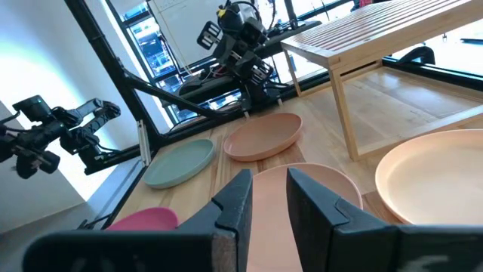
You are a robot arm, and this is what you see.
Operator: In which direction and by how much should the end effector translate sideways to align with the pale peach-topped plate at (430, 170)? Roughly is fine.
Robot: Roughly 0.22 m right for the pale peach-topped plate at (430, 170).
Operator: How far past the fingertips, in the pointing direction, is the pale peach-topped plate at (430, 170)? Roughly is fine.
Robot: Around 0.18 m to go.
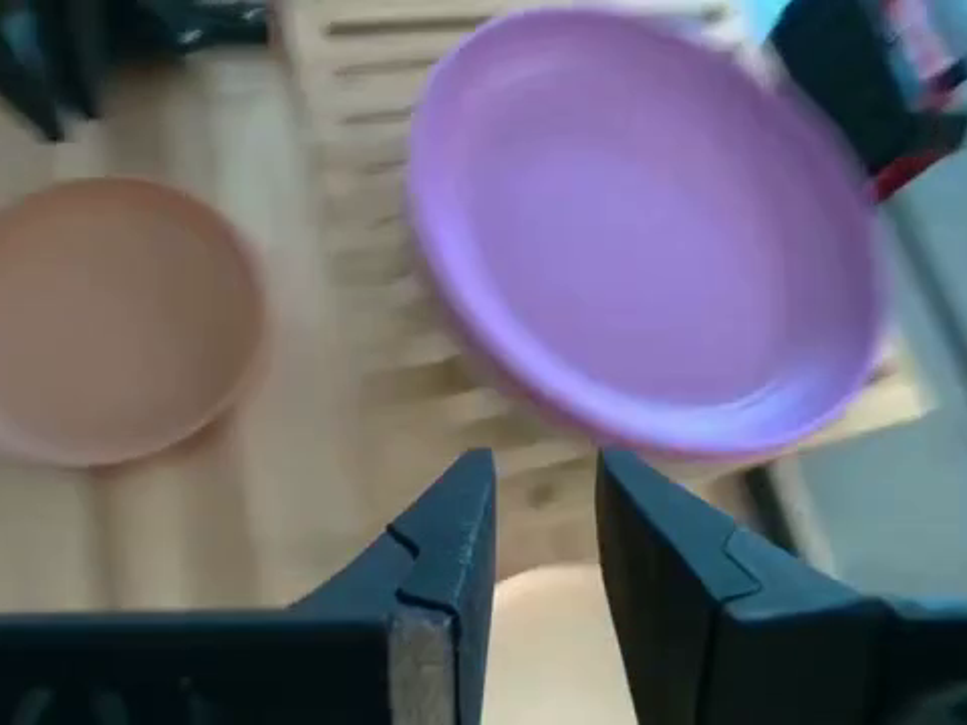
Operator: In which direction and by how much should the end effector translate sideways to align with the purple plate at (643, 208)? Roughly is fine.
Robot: Roughly 0.05 m right for the purple plate at (643, 208).
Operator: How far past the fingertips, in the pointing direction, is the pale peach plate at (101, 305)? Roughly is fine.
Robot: Around 0.30 m to go.
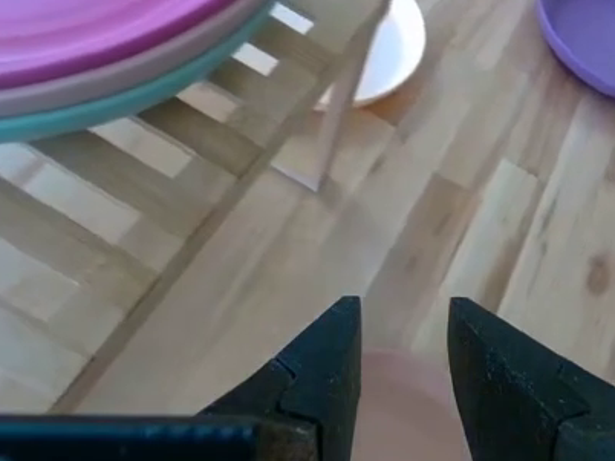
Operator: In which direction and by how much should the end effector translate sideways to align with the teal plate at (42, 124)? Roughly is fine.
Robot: Roughly 0.10 m left for the teal plate.
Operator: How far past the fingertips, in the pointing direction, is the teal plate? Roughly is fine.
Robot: Around 0.03 m to go.
